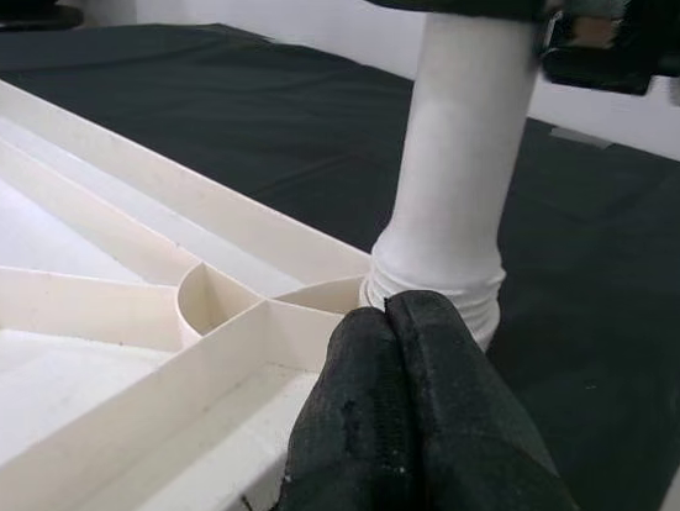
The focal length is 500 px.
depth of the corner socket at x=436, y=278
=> 17.2 centimeters
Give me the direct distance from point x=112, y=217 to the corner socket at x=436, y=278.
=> 15.9 centimeters
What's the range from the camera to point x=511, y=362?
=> 21.3 centimeters
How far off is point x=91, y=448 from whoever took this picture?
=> 13.5 centimeters
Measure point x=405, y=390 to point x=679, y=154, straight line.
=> 54.5 centimeters
